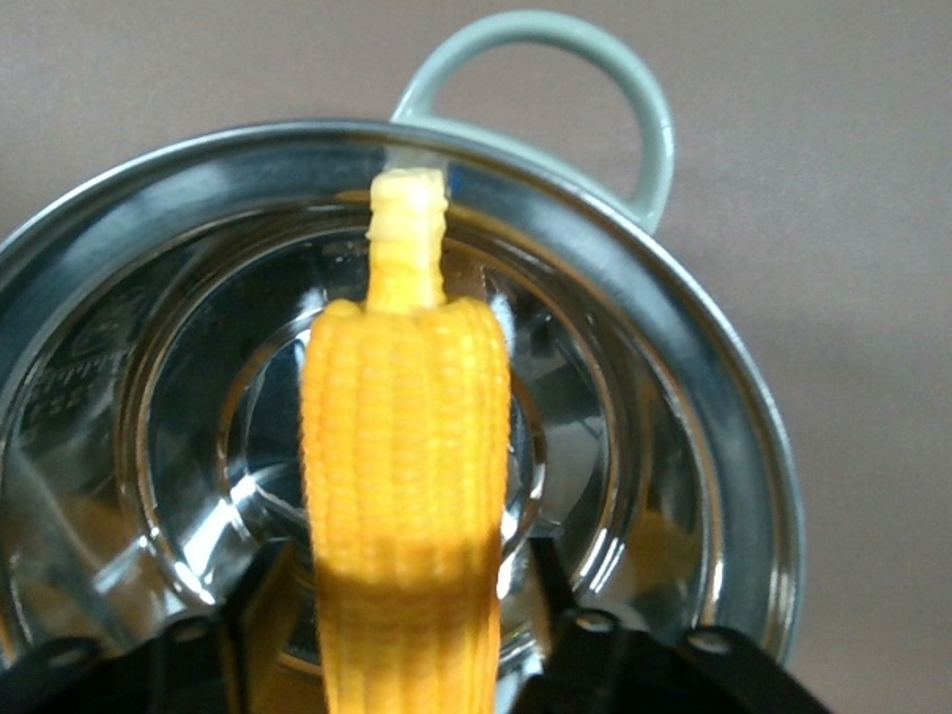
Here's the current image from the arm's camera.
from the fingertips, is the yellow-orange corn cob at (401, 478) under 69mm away yes
